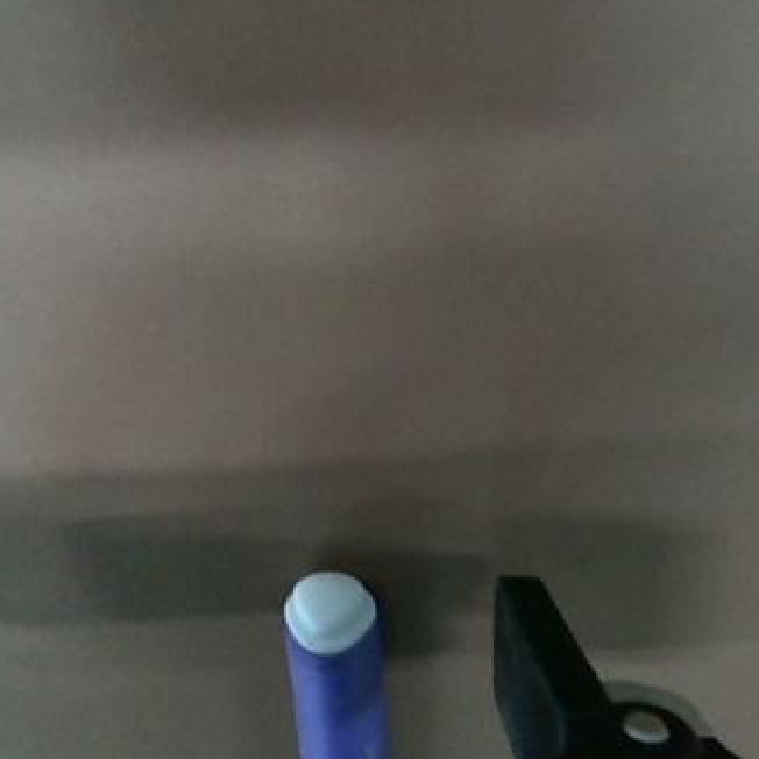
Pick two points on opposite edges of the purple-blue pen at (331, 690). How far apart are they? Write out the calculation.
Real size ~ 1.4 cm
Edge pixels: (295, 693), (381, 686)
Apparent size = sqrt((381 - 295)**2 + (693 - 686)**2) = 86 px
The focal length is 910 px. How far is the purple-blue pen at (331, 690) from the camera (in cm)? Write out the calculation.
Distance from the camera = focal length * real size / apparent size = 910 * 1.4 / 86 = 14.8 cm
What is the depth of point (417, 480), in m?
0.14
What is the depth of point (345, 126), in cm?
12.4
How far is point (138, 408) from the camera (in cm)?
14.4
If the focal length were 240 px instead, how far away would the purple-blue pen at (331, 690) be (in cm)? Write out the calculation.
Distance from the camera = focal length * real size / apparent size = 240 * 1.4 / 86 = 3.9 cm
